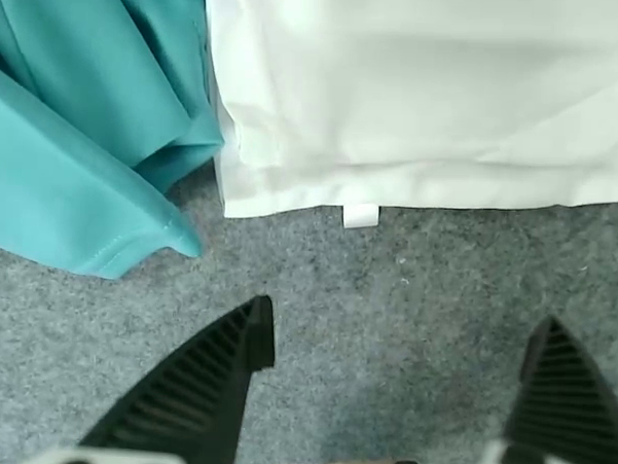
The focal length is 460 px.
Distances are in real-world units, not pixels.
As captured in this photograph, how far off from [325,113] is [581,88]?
0.09 m

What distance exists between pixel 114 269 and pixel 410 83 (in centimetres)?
12.7

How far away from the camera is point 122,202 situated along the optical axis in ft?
0.43

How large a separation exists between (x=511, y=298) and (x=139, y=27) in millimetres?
178

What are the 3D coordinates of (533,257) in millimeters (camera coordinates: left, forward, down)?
(-94, 197, 11)

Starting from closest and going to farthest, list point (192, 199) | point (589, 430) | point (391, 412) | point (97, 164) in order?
point (589, 430) → point (97, 164) → point (192, 199) → point (391, 412)

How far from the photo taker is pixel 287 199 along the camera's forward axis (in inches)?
6.59

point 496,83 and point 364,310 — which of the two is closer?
point 496,83

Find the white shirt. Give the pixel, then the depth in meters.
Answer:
[415, 91], 0.160 meters

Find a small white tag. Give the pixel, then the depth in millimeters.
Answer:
(361, 217), 184 millimeters

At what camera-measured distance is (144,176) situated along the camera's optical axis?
15.2 cm

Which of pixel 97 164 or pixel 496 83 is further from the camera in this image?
pixel 496 83

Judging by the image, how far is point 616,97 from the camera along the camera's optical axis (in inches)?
6.28

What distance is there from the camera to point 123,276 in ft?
0.64

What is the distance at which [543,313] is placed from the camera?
0.21 m

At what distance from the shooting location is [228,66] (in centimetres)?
14.9

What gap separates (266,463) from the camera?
0.23m

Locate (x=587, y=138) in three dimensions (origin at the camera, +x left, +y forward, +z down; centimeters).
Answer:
(-9.7, 16.5, -3.3)
